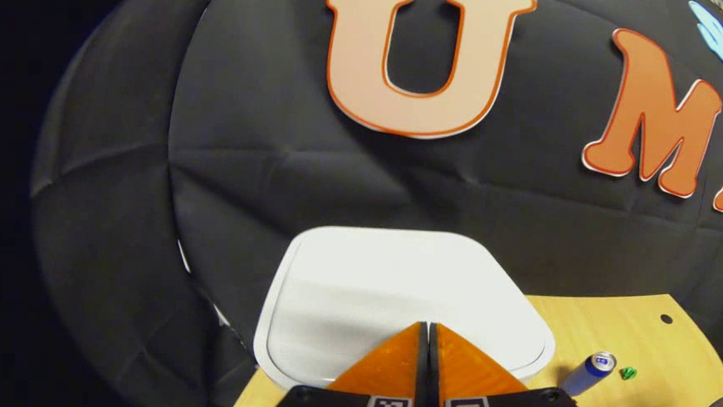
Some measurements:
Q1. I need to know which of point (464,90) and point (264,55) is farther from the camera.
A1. Point (264,55)

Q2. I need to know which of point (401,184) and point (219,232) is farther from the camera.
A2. Point (219,232)

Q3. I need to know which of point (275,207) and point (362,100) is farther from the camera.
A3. Point (275,207)

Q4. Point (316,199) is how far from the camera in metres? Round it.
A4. 0.55 m

